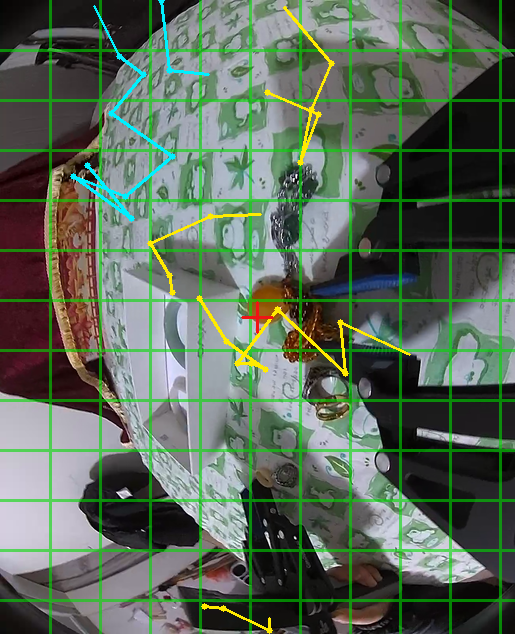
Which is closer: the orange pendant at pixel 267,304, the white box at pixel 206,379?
the orange pendant
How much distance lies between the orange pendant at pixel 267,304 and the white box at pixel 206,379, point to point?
about 75 mm
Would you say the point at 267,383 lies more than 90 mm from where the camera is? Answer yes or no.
yes
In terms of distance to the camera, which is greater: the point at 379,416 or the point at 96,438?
the point at 96,438
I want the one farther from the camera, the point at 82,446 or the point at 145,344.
the point at 82,446
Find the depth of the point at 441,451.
about 46 mm
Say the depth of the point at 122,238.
about 270 mm
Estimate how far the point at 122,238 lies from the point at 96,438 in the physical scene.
about 912 mm
